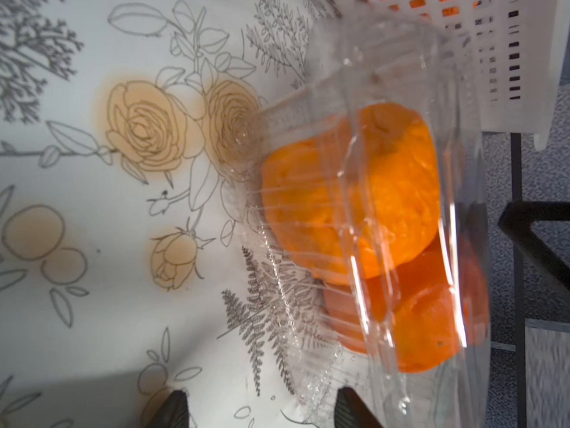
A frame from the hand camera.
Q: How far above or below the gripper's pointing line is the orange at (x=415, y=208) in the wrist camera image?
A: 0.045 m up
Q: Say whether the orange at (x=415, y=208) is left of the gripper. Reply YES or NO.
A: NO
Q: distance from camera to the orange at (x=415, y=208)?
A: 0.113 m
